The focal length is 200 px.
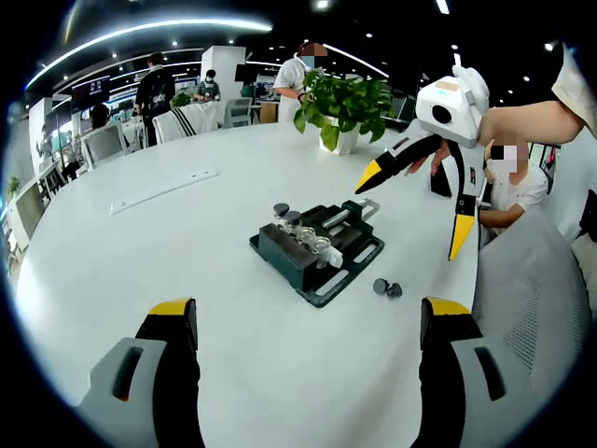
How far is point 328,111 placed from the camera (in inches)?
22.80

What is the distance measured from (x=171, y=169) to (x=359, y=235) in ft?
1.771

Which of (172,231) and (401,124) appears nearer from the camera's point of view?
(172,231)

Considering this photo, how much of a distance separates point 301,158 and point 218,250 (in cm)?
43.2

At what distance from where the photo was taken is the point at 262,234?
0.743 feet

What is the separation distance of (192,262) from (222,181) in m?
0.249

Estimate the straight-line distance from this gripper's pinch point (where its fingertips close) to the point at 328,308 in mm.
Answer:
91

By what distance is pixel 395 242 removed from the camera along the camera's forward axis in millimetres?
295

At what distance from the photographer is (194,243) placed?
25.4cm

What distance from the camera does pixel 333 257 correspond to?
0.672 feet

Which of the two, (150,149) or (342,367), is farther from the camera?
(150,149)

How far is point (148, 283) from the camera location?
181 mm

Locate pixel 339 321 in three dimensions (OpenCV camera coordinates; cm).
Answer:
(3.5, 10.9, 18.1)

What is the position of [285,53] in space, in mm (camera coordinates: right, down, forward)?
(-553, -4689, 4225)

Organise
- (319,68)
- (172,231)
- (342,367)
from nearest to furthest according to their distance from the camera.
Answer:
(342,367)
(172,231)
(319,68)

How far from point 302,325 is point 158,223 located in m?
0.295

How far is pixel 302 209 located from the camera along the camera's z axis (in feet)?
1.157

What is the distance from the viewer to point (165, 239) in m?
0.251

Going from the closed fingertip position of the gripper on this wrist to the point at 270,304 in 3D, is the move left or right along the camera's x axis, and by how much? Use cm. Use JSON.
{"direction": "left", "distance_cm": 4.1}

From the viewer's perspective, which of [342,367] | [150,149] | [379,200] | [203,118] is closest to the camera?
[342,367]

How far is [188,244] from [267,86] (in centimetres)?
590.9

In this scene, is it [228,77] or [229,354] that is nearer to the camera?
[229,354]

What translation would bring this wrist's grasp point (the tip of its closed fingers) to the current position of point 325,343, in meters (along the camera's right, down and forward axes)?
(0.016, 0.063, 0.045)

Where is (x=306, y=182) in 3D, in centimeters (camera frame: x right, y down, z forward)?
(0.3, -7.8, 44.7)

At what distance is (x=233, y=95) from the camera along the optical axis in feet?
12.990

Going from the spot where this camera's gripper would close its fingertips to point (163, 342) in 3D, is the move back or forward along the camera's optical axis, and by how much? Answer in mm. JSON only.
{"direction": "back", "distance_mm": 64}

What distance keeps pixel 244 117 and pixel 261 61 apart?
10.934 feet
